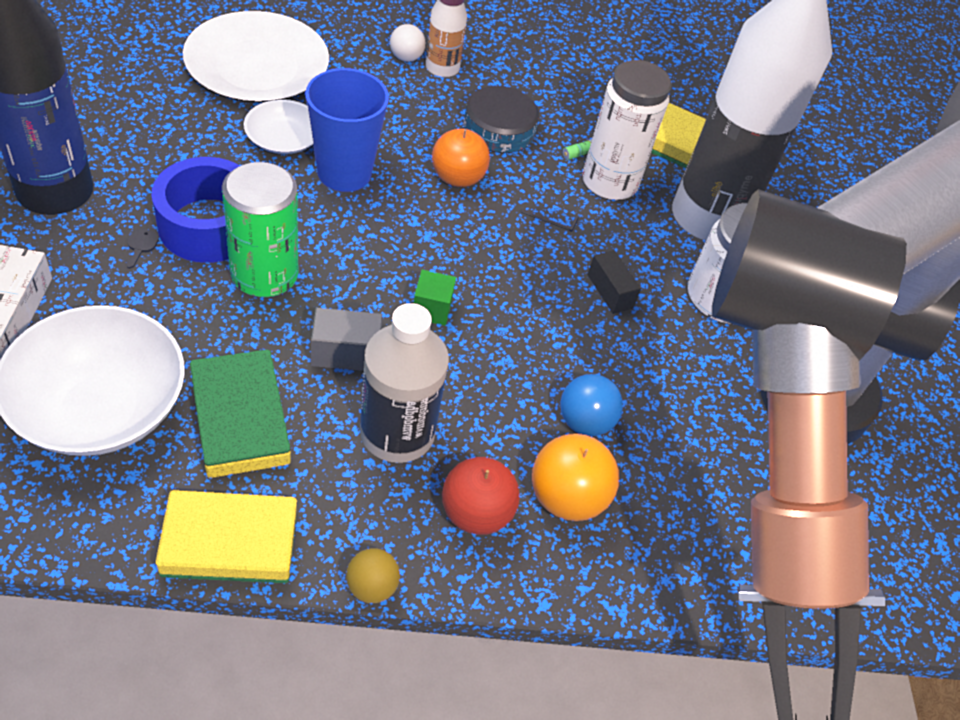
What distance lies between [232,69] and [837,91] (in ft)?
2.532

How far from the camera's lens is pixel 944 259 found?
76.0cm

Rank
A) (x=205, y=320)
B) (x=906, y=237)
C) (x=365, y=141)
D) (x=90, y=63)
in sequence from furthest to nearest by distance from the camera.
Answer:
(x=90, y=63), (x=365, y=141), (x=205, y=320), (x=906, y=237)

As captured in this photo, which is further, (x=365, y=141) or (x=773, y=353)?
(x=365, y=141)

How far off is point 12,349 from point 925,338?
0.769 meters

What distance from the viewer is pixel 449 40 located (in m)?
1.185

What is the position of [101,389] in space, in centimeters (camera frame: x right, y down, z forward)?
(-33.6, 2.6, 89.2)

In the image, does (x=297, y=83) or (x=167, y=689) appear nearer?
(x=297, y=83)

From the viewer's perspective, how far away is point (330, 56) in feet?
4.004

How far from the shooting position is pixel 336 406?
919 mm

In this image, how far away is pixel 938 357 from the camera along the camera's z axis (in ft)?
3.468

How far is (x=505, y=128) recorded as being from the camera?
44.49 inches

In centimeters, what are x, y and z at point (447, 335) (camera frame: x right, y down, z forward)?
(-3.2, -2.4, 98.6)

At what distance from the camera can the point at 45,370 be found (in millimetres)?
882

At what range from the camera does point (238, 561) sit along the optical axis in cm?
79.0

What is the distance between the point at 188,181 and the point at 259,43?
0.277 metres

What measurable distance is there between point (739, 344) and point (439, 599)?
42.2 centimetres
